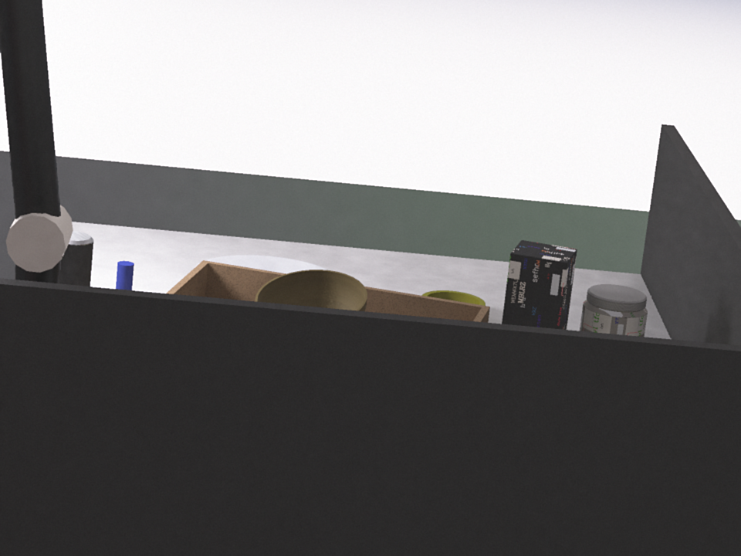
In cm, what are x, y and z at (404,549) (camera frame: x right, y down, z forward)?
(3.7, 29.3, 258.3)

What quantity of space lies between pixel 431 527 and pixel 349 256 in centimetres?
110.1

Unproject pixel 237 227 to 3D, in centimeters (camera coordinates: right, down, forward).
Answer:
(-39.0, -14.8, 700.8)

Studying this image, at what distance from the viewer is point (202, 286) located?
324.6 centimetres

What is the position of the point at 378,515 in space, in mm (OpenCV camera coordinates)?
(9, 255, 2571)

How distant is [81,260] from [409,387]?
2.325 feet

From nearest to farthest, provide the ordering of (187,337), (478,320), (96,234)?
(187,337) < (478,320) < (96,234)

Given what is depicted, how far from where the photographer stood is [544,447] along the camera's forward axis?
100.54 inches

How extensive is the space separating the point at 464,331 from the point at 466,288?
102.0 cm

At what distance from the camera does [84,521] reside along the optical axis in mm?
2565

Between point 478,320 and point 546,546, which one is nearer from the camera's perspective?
point 546,546

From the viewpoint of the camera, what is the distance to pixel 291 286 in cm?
316.8

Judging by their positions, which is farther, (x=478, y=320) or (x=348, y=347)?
(x=478, y=320)

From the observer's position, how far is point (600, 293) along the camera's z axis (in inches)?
121.48

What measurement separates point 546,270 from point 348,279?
0.283 m

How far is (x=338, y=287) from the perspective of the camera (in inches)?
124.59

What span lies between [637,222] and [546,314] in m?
4.565

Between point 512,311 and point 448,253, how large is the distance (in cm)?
392.3

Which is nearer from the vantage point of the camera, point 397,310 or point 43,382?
point 43,382

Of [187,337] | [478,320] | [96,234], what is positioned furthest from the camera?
[96,234]

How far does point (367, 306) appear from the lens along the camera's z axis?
322.2 centimetres

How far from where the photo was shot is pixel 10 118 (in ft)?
9.246

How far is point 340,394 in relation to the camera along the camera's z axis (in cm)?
253.1
